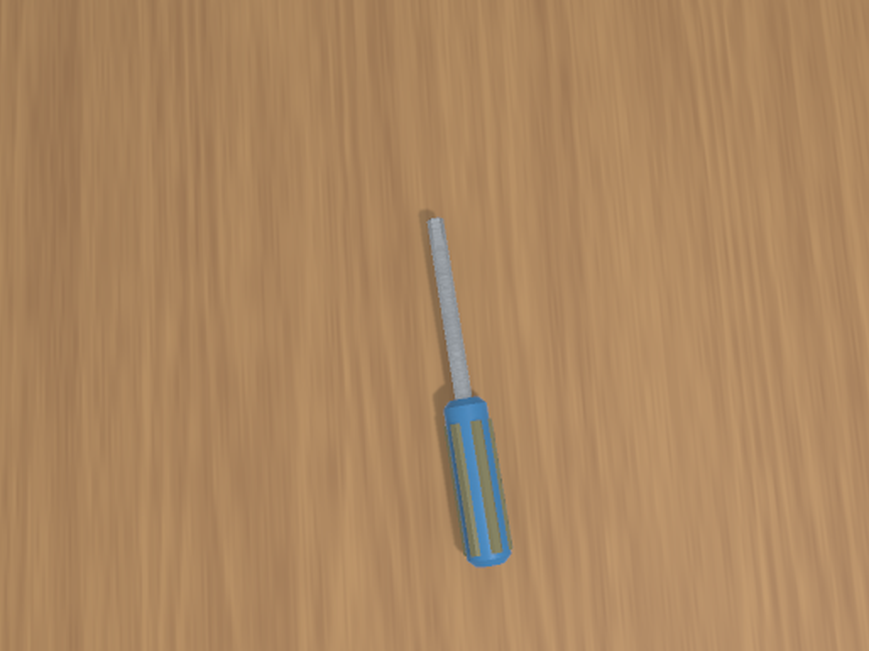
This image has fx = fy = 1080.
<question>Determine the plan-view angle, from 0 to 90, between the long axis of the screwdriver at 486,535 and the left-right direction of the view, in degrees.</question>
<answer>81</answer>
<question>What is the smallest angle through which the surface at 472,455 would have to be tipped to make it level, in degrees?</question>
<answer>7</answer>
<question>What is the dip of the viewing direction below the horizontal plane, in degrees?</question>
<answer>84</answer>
